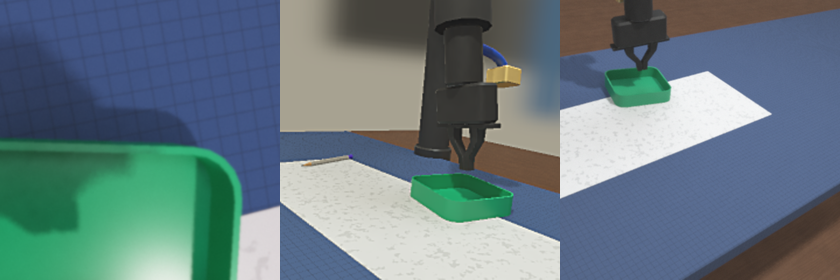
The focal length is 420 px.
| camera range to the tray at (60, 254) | 6 in |
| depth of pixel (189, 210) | 7 in |
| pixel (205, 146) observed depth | 7 in |
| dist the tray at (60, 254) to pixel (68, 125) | 2 in |
